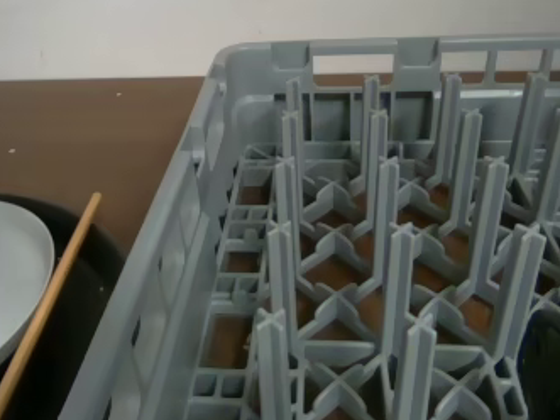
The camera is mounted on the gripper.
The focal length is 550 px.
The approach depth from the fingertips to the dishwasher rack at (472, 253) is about 7 inches.
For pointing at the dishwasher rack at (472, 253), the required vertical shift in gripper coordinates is down.
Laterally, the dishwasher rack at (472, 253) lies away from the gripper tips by 5 inches to the right.
